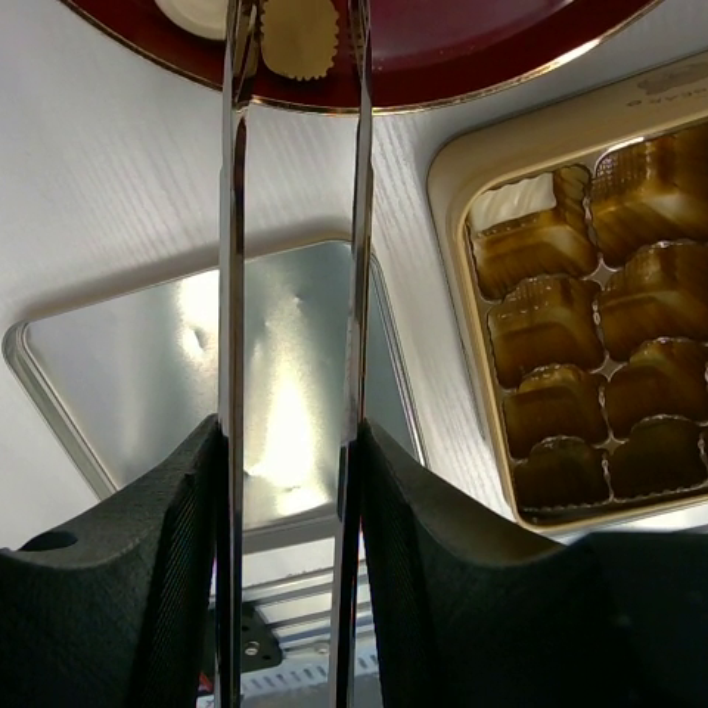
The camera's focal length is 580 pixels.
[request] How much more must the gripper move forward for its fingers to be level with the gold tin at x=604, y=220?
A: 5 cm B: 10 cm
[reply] B
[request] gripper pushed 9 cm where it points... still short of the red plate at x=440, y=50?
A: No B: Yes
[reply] B
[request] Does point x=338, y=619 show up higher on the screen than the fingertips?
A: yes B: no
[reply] B
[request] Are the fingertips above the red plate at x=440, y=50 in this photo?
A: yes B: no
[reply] B
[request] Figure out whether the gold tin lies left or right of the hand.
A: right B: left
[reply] A
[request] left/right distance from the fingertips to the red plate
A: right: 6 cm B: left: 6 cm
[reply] A
